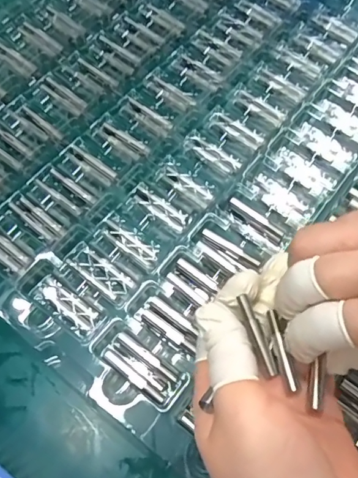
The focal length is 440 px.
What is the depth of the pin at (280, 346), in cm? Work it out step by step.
Opposite edges: (269, 310), (292, 393)
Physical size ~ 4.4 cm
Size in pixels = sqrt((292 - 269)**2 + (393 - 310)**2) = 86 px
Distance from the camera = focal length * physical size / size in pixels = 440 * 4.4 / 86 = 22.5 cm
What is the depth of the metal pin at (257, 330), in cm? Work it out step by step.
Opposite edges: (242, 293), (272, 377)
Physical size ~ 4.5 cm
Size in pixels = sqrt((272 - 242)**2 + (377 - 293)**2) = 89 px
Distance from the camera = focal length * physical size / size in pixels = 440 * 4.5 / 89 = 22.2 cm
